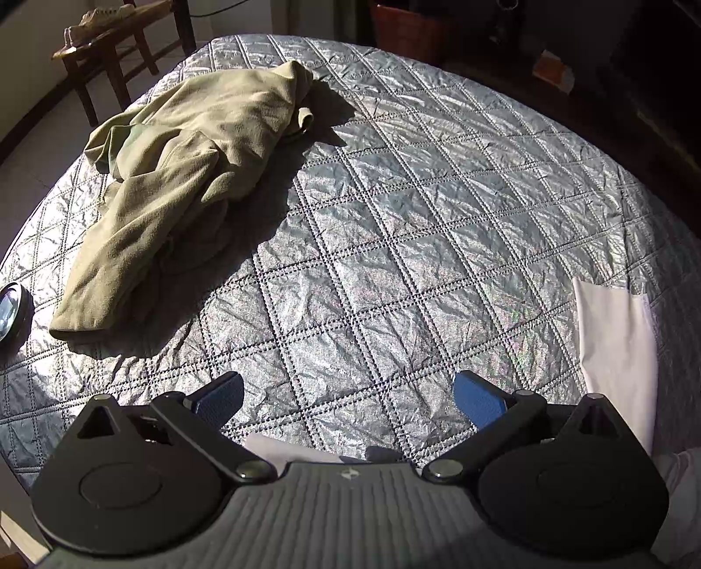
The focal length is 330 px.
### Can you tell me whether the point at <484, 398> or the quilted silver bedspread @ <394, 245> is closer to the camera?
the point at <484, 398>

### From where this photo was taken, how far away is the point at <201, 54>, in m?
0.393 meters

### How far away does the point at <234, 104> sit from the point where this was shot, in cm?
26.2 centimeters

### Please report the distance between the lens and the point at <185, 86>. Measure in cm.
27.5 centimeters

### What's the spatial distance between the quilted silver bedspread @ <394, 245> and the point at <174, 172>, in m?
0.184 meters

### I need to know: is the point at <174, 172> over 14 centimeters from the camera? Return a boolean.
true

